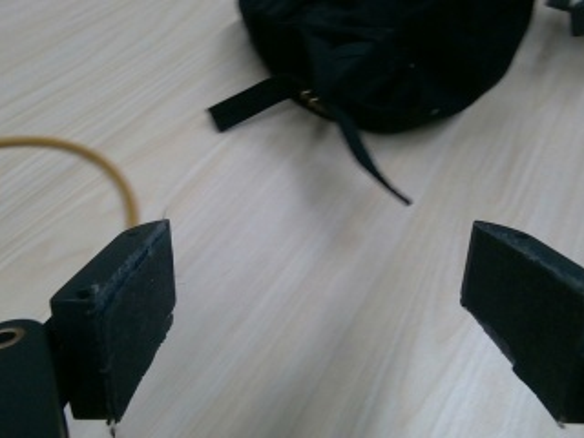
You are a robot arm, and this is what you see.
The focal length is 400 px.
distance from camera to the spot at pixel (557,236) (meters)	0.223
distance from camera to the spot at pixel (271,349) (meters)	0.179
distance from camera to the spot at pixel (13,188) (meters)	0.222
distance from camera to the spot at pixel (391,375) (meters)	0.175
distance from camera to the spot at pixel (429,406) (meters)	0.168
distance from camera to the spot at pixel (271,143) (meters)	0.252
